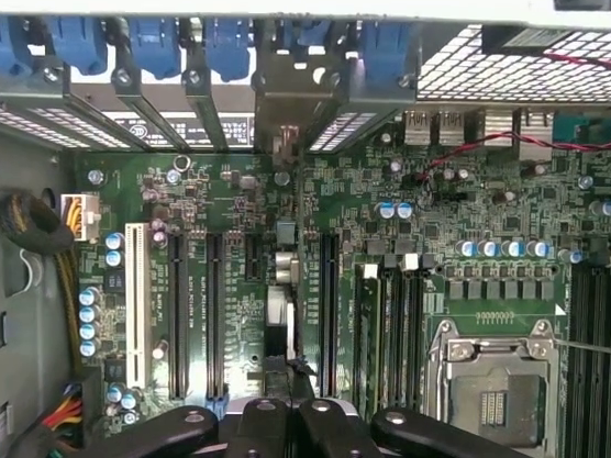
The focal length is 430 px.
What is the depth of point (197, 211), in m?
0.235
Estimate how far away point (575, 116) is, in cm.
22.4
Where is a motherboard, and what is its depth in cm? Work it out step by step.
Pixel: (413, 272)
Opposite edges: (80, 264), (571, 298)
Apparent span = √((571 - 80)² + (298 - 264)²) = 492 px
Actual span ≈ 27.5 cm
Depth = focal length × actual span / apparent span = 430 × 27.5 / 492 = 24.0 cm
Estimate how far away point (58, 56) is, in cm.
11.4
